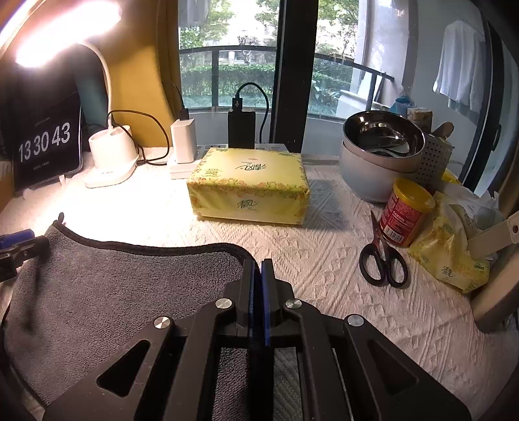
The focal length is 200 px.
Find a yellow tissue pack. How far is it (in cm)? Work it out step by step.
Position in the image: (247, 184)
Edges: (187, 178), (309, 190)
Apparent size = sqrt((309 - 187)^2 + (190 - 178)^2) = 123 px
Real size ≈ 11.8 cm
Depth = focal length * real size / apparent size = 200 * 11.8 / 123 = 19.2 cm
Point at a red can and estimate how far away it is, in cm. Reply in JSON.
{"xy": [405, 217], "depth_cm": 17.0}
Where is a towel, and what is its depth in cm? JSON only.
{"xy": [123, 285], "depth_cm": 13.6}
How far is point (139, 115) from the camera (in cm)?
26.8
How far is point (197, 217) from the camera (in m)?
0.22
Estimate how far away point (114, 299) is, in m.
0.12
